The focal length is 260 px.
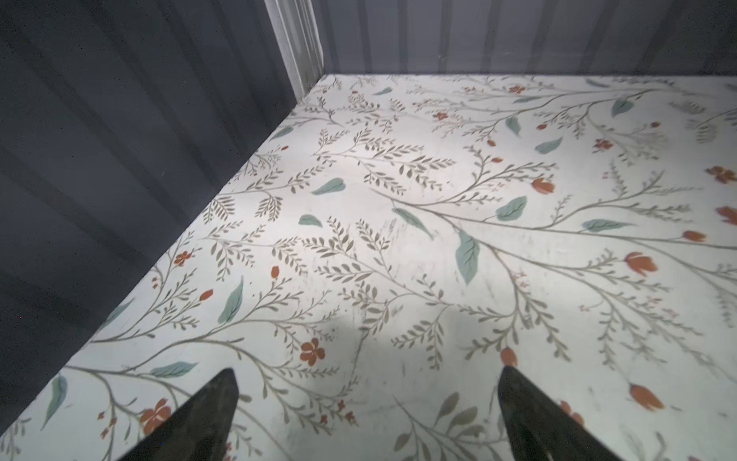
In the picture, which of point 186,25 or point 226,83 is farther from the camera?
point 226,83

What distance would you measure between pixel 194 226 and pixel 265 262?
8.9cm

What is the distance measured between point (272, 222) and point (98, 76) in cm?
16.9

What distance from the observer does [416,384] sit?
13.7cm

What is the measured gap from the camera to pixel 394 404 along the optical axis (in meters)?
0.133

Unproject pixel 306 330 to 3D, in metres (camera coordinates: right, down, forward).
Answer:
(-0.038, 0.057, 0.163)

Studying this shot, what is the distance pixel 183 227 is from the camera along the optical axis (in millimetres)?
288

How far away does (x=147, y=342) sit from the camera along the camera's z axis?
6.78 inches

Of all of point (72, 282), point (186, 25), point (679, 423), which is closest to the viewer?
point (679, 423)

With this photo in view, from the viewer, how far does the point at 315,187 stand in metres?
0.242

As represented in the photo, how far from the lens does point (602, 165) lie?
0.210m

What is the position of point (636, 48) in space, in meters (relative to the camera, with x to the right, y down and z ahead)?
(0.300, -0.190, 0.297)

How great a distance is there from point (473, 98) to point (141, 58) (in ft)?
1.054

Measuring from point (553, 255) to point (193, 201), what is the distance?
0.340m

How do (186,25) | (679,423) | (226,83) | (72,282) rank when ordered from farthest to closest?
(226,83) → (186,25) → (72,282) → (679,423)

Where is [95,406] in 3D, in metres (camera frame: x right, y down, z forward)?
(-0.159, 0.095, 0.152)

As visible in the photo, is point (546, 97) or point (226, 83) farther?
point (226, 83)

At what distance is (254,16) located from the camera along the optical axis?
1.105ft

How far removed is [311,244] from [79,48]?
8.54 inches

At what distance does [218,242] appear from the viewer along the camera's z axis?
0.218m

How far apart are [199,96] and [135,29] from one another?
0.068m

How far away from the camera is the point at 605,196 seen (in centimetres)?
19.2

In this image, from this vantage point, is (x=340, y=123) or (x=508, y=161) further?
(x=340, y=123)
